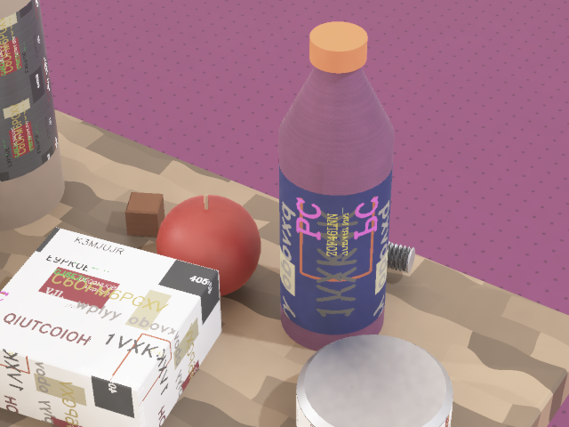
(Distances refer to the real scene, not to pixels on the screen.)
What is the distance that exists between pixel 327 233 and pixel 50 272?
0.544 feet

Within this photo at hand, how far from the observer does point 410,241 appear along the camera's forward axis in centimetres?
233.6

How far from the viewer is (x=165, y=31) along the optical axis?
2912 millimetres

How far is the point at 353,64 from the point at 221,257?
0.537 ft

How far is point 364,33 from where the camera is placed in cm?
68.1

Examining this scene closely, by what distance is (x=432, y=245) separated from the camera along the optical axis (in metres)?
2.33

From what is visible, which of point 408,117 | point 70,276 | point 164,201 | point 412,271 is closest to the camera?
point 70,276

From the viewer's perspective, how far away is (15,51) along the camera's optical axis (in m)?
0.80

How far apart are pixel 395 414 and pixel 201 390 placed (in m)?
0.12

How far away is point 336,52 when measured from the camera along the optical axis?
2.189ft

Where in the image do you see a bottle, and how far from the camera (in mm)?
(334, 196), 704 mm

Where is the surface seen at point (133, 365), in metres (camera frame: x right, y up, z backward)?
(-0.081, -0.081, -0.700)

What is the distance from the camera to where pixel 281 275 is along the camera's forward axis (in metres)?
0.77

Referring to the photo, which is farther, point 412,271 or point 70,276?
point 412,271

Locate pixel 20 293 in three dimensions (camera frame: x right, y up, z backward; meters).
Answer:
(-0.151, -0.045, -0.746)

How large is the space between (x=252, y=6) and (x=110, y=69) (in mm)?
398

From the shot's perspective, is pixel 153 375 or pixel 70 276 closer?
pixel 153 375

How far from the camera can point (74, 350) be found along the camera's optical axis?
709 millimetres
